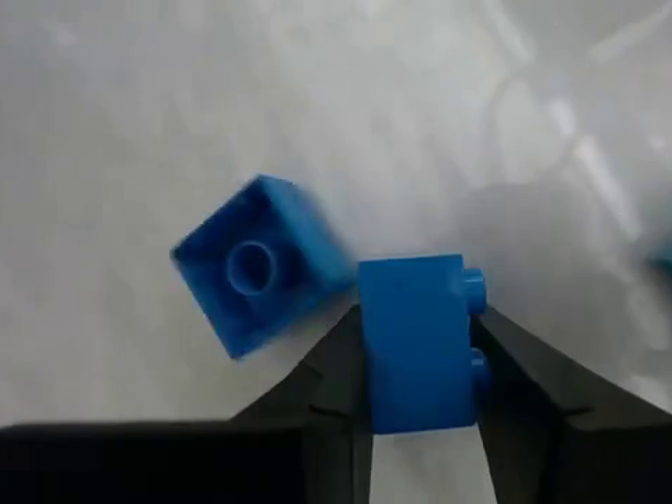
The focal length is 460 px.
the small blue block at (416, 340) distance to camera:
81 millimetres
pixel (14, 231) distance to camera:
176 millimetres
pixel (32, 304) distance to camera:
175 millimetres
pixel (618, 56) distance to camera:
103 millimetres
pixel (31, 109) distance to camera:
172 millimetres
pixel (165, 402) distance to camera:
155 millimetres
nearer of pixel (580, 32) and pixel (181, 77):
Pixel (580, 32)
